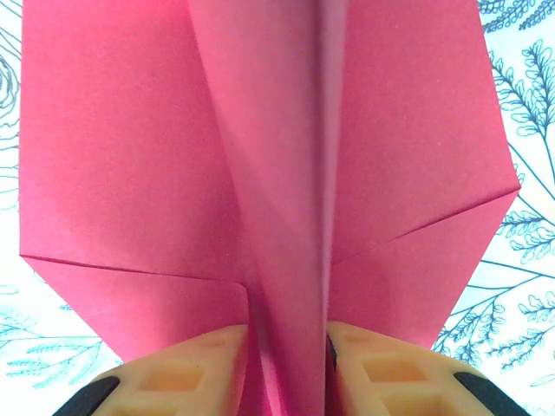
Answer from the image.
Length of the straight line joining the surface at <244, 231> and the paper plane at <130, 156>?
roughly 1.2 inches
For this image, determine the depth of the paper plane at <130, 156>.
roughly 3.0 inches
Could you work out the distance between the surface at <508, 107> and the surface at <270, 402>?
roughly 3.8 inches
